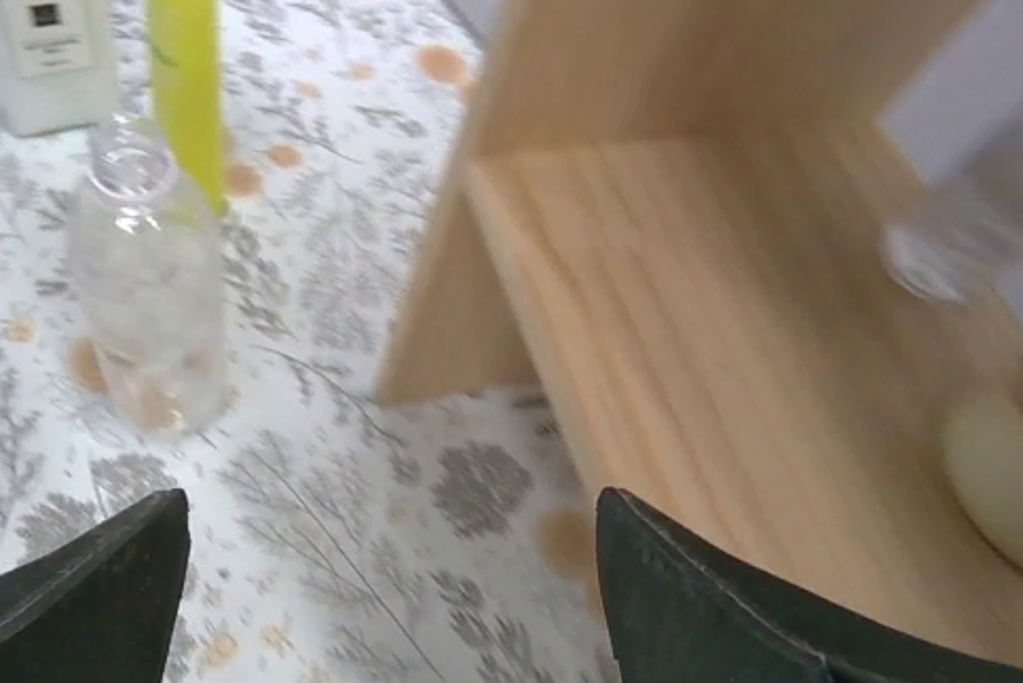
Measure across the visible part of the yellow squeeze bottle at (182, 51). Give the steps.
Actual size ≈ 3.5 cm
Edge pixels: (151, 53), (218, 50)
Apparent size = sqrt((218 - 151)^2 + (53 - 50)^2) = 67 px
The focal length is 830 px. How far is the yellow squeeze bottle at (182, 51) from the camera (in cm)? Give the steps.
Depth = focal length * actual size / apparent size = 830 * 3.5 / 67 = 43.4 cm
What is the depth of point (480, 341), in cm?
45.3
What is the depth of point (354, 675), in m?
0.426
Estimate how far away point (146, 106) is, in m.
0.572
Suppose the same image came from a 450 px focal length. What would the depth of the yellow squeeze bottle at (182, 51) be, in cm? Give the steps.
Depth = focal length * actual size / apparent size = 450 * 3.5 / 67 = 23.5 cm
